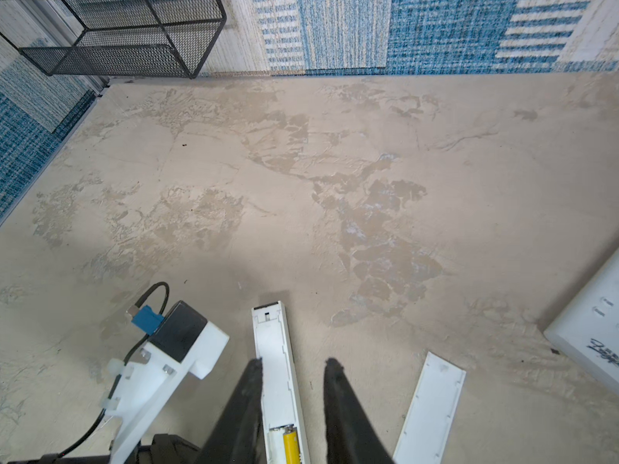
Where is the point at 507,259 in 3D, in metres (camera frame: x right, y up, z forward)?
(0.181, -0.024, 0.254)

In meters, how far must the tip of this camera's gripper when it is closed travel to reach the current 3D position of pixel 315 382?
0.159

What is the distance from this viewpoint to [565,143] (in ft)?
0.968

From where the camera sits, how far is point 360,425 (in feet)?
0.221

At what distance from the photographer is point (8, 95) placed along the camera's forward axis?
449 mm

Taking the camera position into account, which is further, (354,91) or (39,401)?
(354,91)

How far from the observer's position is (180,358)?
167mm

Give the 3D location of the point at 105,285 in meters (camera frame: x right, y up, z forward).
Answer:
(-0.259, -0.063, 0.315)

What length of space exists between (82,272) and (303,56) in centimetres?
44.6

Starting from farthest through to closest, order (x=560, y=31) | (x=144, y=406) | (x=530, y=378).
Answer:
(x=560, y=31) > (x=530, y=378) > (x=144, y=406)

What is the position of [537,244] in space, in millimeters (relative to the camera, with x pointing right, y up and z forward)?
(210, -10, 255)

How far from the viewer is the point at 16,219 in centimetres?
40.0

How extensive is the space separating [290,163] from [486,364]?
28.1 centimetres

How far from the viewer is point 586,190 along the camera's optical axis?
270mm

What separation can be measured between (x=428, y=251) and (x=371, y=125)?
0.578 ft

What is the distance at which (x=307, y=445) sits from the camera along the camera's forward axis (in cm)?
21.6

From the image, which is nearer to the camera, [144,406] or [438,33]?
[144,406]

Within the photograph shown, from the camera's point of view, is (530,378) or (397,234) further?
(397,234)

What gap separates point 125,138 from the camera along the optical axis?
1.441 ft

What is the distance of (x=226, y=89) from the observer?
44.7cm

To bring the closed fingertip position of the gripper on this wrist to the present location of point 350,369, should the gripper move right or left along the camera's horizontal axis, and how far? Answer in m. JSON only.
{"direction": "right", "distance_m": 0.043}

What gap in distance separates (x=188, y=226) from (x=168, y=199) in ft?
0.207

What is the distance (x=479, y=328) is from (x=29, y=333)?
1.637 ft

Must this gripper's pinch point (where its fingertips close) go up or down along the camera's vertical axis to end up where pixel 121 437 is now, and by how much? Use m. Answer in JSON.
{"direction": "down", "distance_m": 0.061}

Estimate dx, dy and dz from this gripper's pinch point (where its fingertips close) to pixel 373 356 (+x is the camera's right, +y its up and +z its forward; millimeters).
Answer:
(62, -53, 142)

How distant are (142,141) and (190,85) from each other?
0.452 ft

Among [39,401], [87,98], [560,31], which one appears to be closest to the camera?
[39,401]
